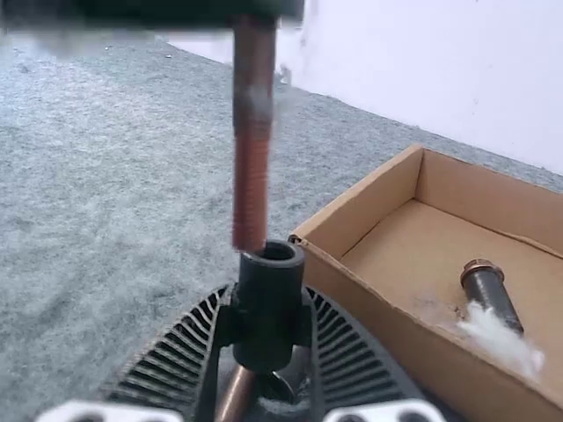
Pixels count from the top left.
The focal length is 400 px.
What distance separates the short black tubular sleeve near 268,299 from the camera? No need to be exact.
11 centimeters
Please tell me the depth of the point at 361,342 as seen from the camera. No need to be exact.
10 centimeters
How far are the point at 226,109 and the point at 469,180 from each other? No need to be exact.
22 centimeters
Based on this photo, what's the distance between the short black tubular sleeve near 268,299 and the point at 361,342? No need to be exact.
3 centimeters
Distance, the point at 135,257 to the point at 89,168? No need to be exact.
10 centimeters
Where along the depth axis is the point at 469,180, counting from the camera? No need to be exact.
28 centimeters
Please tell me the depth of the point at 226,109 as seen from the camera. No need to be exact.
38 centimeters
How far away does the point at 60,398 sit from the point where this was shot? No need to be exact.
15 centimeters
